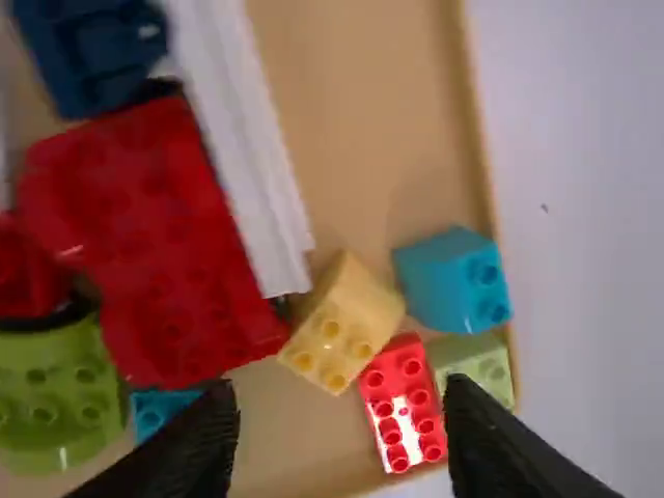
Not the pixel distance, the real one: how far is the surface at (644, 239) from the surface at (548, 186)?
5.9 cm.
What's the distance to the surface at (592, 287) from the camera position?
19.2 cm.
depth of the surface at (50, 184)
11.9 cm.
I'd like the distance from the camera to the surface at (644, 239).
18.8 cm.
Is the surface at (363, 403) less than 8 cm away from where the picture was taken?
No.
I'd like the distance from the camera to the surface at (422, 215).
16.6 cm.
